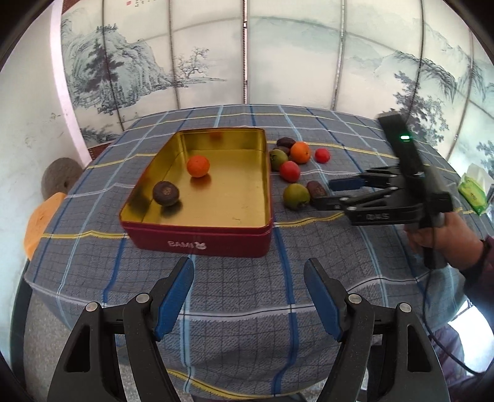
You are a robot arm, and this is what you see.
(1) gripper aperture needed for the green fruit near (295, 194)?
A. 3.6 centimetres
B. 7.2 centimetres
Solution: A
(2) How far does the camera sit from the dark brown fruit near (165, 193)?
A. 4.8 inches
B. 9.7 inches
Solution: B
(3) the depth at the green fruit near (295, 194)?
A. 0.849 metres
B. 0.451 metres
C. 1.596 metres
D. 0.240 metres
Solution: D
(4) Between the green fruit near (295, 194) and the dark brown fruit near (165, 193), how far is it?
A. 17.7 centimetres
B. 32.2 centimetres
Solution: A
